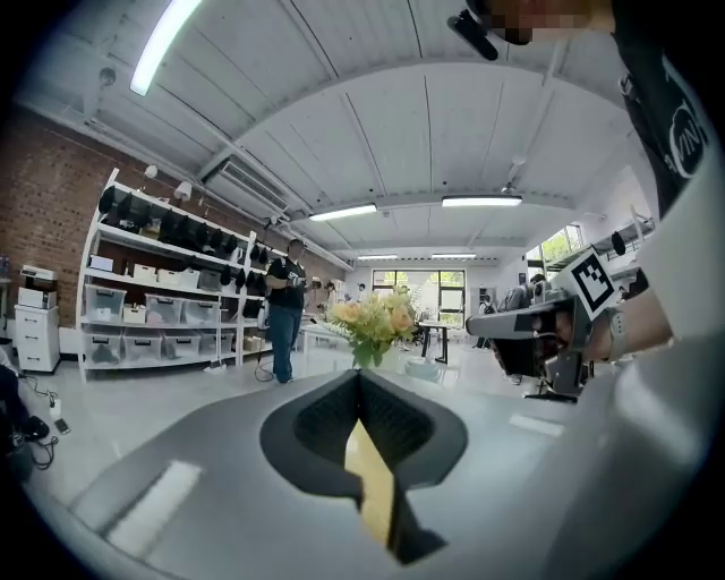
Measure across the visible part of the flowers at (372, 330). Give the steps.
Real span ≈ 12.8 cm
Endpoints: (347, 338), (415, 317)
Apparent span = √((415 - 347)² + (338 - 317)²) = 71 px
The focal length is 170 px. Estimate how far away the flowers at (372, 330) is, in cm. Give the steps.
Depth = focal length × real span / apparent span = 170 × 12.8 / 71 = 30.6 cm
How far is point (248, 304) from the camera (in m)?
2.370
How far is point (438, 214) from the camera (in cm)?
315.8
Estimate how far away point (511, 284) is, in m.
4.537
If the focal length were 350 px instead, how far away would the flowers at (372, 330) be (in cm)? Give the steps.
Depth = focal length × real span / apparent span = 350 × 12.8 / 71 = 63.1 cm
